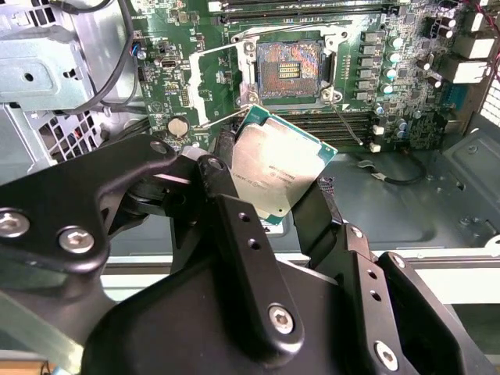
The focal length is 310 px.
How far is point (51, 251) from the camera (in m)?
0.06
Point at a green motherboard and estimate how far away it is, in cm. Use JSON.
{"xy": [309, 60], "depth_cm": 27.7}
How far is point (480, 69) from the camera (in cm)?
25.2
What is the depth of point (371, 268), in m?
0.10
